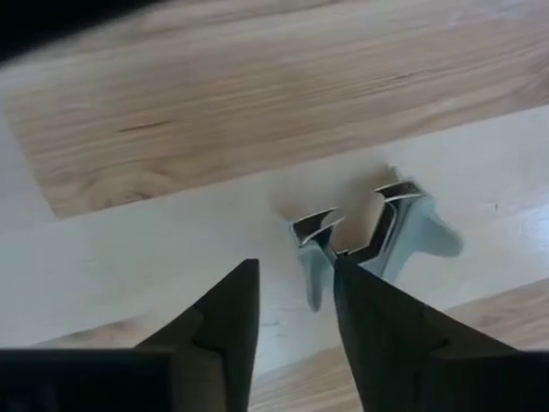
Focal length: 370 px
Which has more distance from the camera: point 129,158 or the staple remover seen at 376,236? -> the staple remover seen at 376,236
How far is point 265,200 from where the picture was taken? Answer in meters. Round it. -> roughly 0.12 m
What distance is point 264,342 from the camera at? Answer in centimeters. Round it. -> roughly 15 cm
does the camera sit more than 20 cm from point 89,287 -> nope
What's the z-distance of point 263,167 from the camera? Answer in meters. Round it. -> roughly 0.12 m
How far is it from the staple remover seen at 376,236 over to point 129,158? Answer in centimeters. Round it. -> roughly 9 cm
